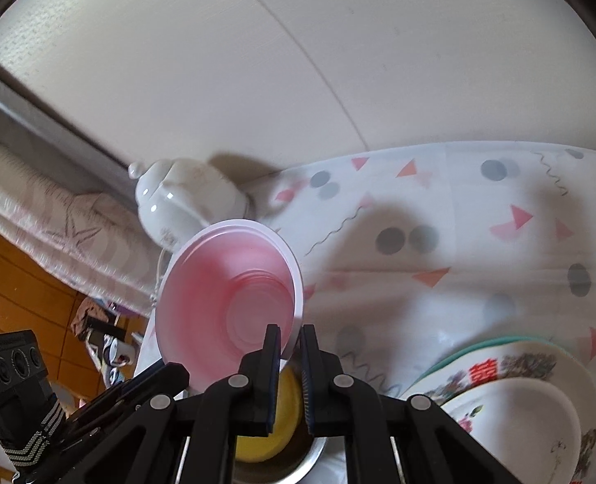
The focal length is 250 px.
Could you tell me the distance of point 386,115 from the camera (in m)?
0.273

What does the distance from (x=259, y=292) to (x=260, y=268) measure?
0.020 meters

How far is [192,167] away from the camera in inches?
12.89

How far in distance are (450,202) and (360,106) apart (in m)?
0.156

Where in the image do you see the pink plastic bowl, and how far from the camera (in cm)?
(229, 294), 19.6 cm

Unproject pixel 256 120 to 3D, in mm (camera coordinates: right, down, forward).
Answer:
(-58, -174, 329)

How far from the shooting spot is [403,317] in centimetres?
19.8

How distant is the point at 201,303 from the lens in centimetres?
18.6

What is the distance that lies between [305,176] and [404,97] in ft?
0.608

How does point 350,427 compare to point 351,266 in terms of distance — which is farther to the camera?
point 351,266

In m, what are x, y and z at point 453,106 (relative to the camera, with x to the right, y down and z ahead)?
(0.181, -0.163, 0.224)

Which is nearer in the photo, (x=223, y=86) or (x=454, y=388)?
(x=454, y=388)

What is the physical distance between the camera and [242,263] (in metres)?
0.188

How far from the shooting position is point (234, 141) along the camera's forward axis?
372mm

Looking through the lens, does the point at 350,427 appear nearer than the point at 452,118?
Yes

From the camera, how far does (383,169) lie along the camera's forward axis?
0.294 meters

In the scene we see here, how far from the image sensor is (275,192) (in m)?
0.390

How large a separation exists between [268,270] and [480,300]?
0.578ft
